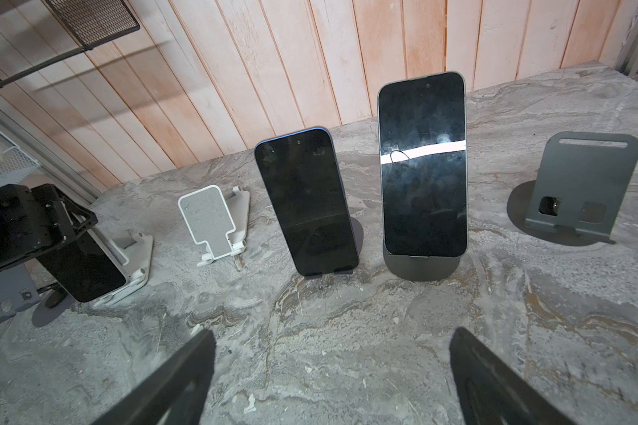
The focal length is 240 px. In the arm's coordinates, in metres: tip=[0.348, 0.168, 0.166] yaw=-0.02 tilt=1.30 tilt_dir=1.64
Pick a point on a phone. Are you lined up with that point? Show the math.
Phone: pixel (296, 159)
Where the gripper would land if lowered vertically: (388, 411)
Offset right in the image ≈ -0.034 m
Offset up in the image ≈ 0.147 m
Image right, in the arm's axes = (cos(yaw), sin(yaw)) = (cos(-0.02), sin(-0.02)) = (1.000, -0.020)
Image up, in the arm's axes = (-sin(yaw), cos(yaw)) = (0.020, 1.000)
Move = offset right · image right + offset up · image up = -0.034 · (1.000, -0.020) + 0.147 · (0.020, 1.000) = (-0.031, 0.148) m
Target = tip + move = (0.348, 0.168) + (-0.031, 0.148) = (0.317, 0.316) m
Distance to move = √((-0.031)² + 0.148²) = 0.151 m
Lined up (within 0.02 m)? 0.151 ≥ 0.02, so no
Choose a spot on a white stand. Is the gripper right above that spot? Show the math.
White stand: pixel (216, 217)
Where the gripper would land if lowered vertically: (388, 411)
Offset right in the image ≈ -0.199 m
Offset up in the image ≈ 0.207 m
Image right, in the arm's axes = (cos(yaw), sin(yaw)) = (cos(-0.02), sin(-0.02)) = (1.000, -0.020)
Image up, in the arm's axes = (-sin(yaw), cos(yaw)) = (0.020, 1.000)
Move = offset right · image right + offset up · image up = -0.199 · (1.000, -0.020) + 0.207 · (0.020, 1.000) = (-0.195, 0.211) m
Target = tip + move = (0.348, 0.168) + (-0.195, 0.211) = (0.153, 0.379) m
Distance to move = √((-0.195)² + 0.211²) = 0.287 m
Lined up (within 0.02 m)? 0.287 ≥ 0.02, so no
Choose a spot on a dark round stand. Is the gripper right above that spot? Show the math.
Dark round stand: pixel (567, 238)
Where the gripper would land if lowered vertically: (388, 411)
Offset right in the image ≈ 0.198 m
Offset up in the image ≈ 0.116 m
Image right, in the arm's axes = (cos(yaw), sin(yaw)) = (cos(-0.02), sin(-0.02)) = (1.000, -0.020)
Image up, in the arm's axes = (-sin(yaw), cos(yaw)) = (0.020, 1.000)
Move = offset right · image right + offset up · image up = 0.198 · (1.000, -0.020) + 0.116 · (0.020, 1.000) = (0.200, 0.112) m
Target = tip + move = (0.348, 0.168) + (0.200, 0.112) = (0.548, 0.280) m
Distance to move = √(0.200² + 0.112²) = 0.229 m
Lined up (within 0.02 m)? 0.229 ≥ 0.02, so no
